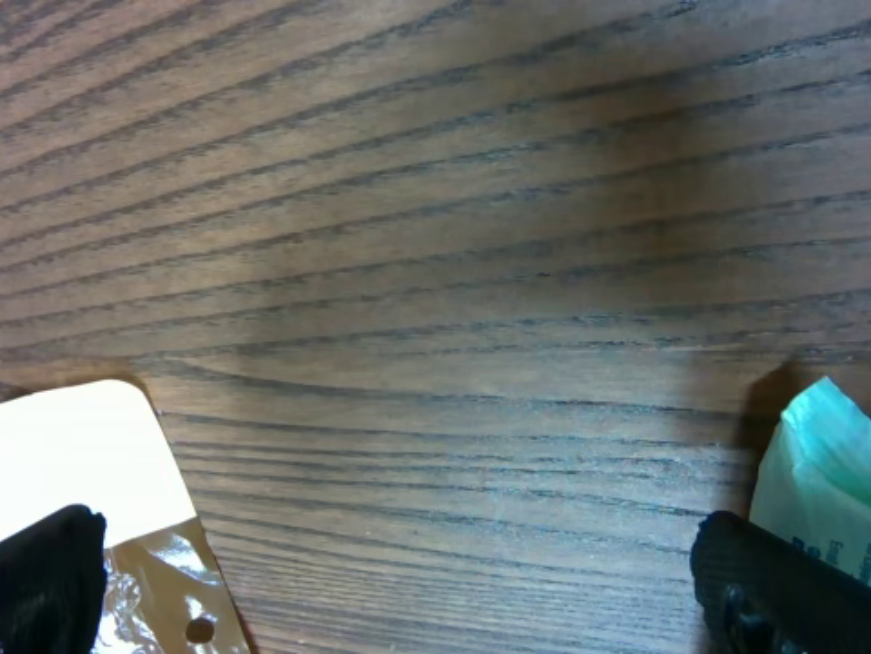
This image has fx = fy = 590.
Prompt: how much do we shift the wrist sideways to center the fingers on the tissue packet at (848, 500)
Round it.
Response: 3 inches right

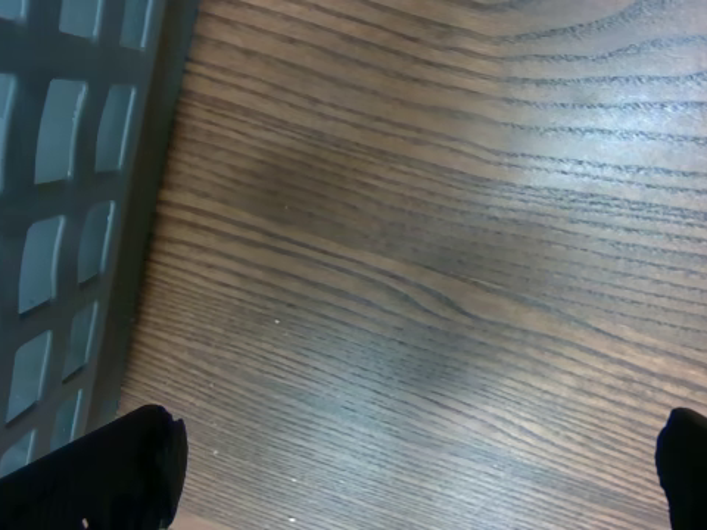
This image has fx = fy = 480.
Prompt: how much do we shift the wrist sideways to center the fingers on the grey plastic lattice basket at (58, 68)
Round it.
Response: 3 inches left

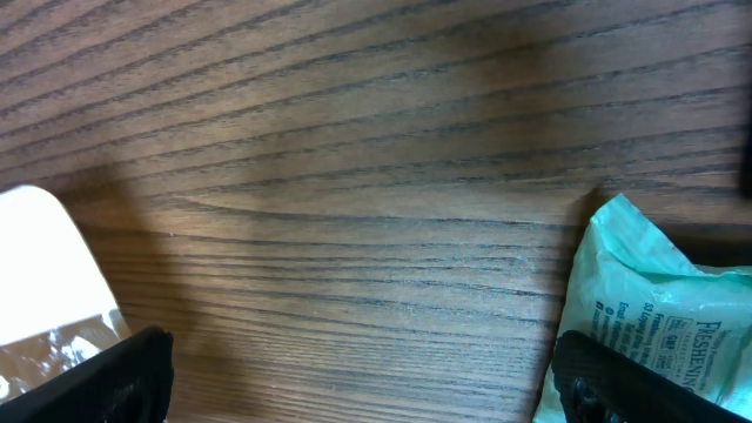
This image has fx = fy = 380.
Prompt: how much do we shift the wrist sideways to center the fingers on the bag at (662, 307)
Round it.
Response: 3 inches right

